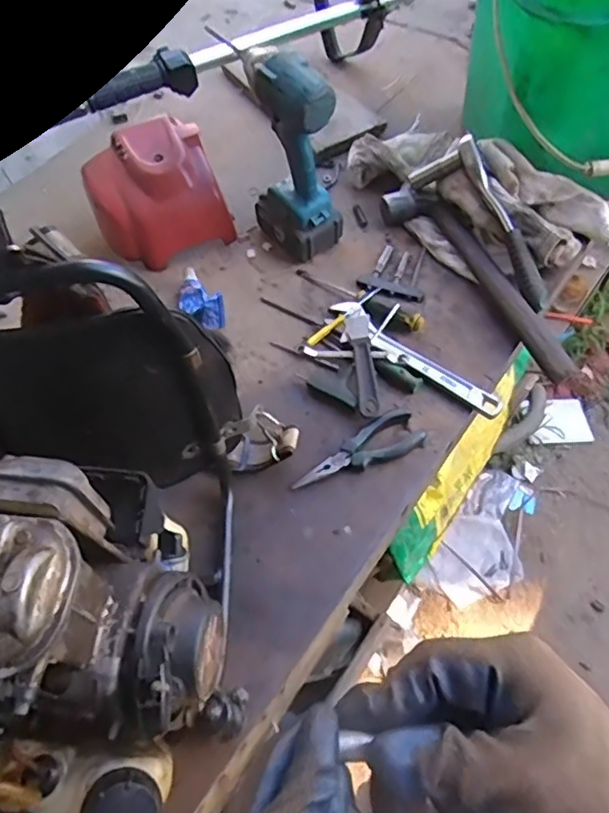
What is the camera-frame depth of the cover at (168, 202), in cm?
83.4
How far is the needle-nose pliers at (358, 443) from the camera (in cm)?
66.9
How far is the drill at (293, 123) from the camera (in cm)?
78.1
